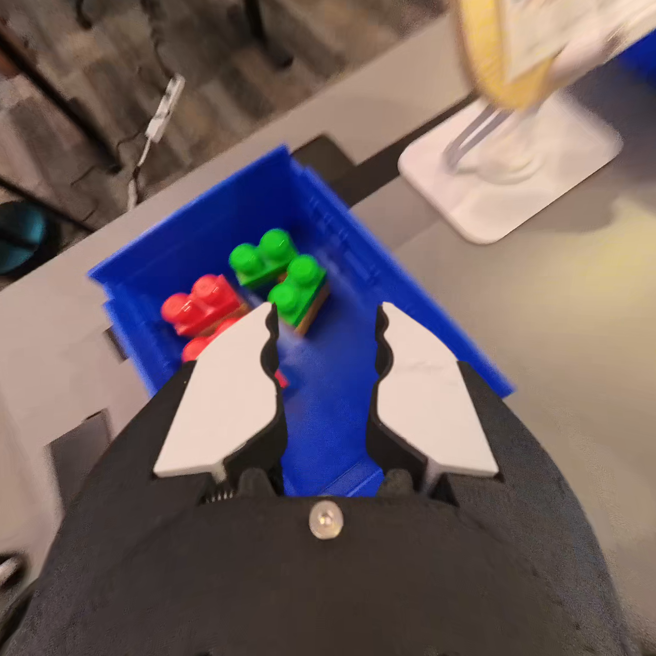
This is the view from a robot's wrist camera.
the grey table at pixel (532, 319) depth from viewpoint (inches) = 11.7
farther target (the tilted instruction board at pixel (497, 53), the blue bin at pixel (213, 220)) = blue bin
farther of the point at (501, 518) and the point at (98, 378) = point at (98, 378)
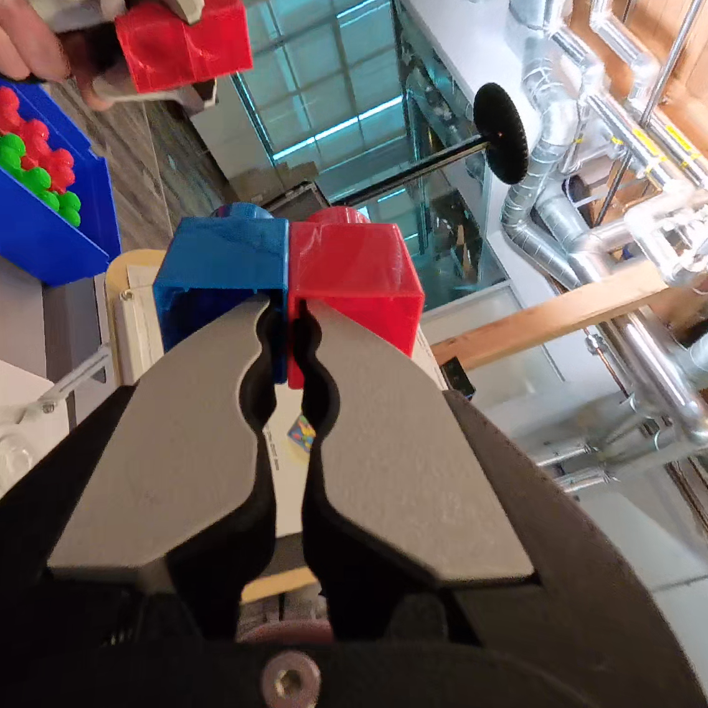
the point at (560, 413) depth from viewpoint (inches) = 159.9
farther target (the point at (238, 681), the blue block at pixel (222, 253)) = blue block at pixel (222, 253)
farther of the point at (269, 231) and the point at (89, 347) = point at (89, 347)
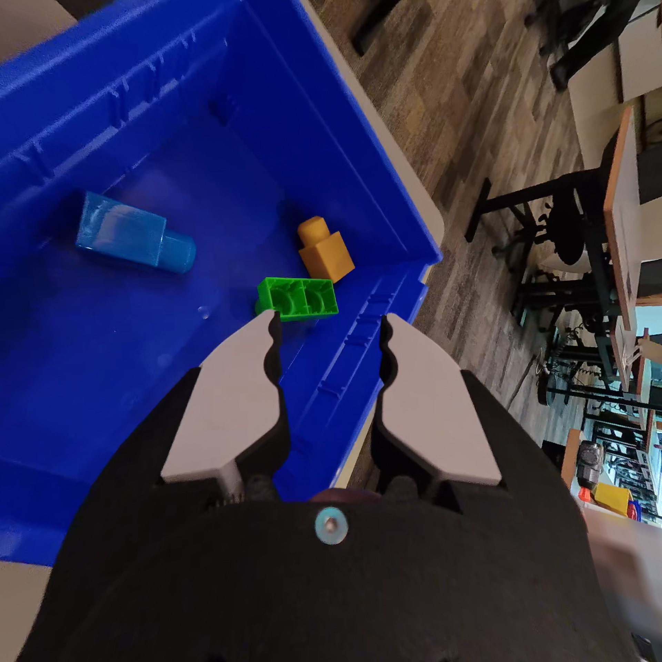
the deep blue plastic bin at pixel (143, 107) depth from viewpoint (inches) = 5.8
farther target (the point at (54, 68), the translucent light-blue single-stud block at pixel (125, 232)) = translucent light-blue single-stud block at pixel (125, 232)
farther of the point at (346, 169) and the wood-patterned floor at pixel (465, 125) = wood-patterned floor at pixel (465, 125)
